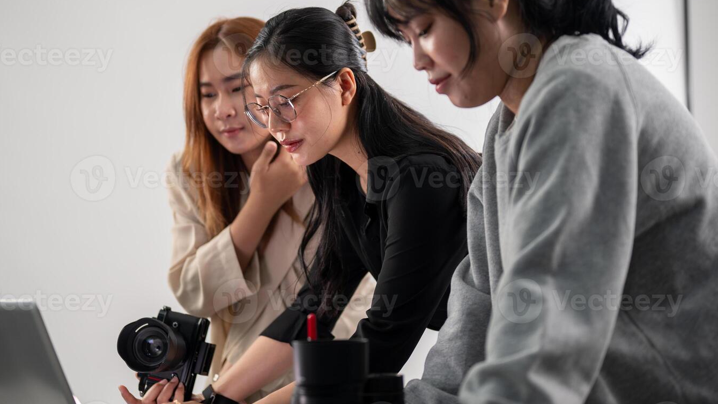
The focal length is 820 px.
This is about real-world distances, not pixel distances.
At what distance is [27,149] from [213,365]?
1002mm

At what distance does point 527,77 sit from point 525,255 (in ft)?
1.02

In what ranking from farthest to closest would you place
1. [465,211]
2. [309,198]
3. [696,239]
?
[309,198] > [465,211] > [696,239]

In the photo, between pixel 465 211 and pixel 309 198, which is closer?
pixel 465 211

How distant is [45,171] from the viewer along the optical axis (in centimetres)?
260

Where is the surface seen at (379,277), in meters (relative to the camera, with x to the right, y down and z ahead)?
(0.03, 0.13, 1.36)

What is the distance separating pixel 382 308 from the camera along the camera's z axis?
1.31 m

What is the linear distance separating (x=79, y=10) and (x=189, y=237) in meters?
0.94

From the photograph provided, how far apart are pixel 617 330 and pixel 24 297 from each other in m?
2.18

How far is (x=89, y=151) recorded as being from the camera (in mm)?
2648

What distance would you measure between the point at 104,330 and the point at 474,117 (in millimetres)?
1547

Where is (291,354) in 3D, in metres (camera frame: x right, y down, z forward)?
(-0.14, 0.32, 1.73)

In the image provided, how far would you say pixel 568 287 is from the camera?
662mm

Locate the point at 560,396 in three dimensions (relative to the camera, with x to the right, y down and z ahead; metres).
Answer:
(0.15, 0.15, 0.62)

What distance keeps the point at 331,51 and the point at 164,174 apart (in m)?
1.31

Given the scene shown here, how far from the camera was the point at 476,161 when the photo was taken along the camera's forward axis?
1.51m

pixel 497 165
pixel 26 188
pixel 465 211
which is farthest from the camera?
pixel 26 188

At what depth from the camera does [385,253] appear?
1.38 meters

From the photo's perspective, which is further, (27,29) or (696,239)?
(27,29)

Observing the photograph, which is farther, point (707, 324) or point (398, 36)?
point (398, 36)

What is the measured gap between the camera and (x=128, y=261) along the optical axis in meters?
2.68

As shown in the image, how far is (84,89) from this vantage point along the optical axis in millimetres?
2658

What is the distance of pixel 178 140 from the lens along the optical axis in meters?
2.77
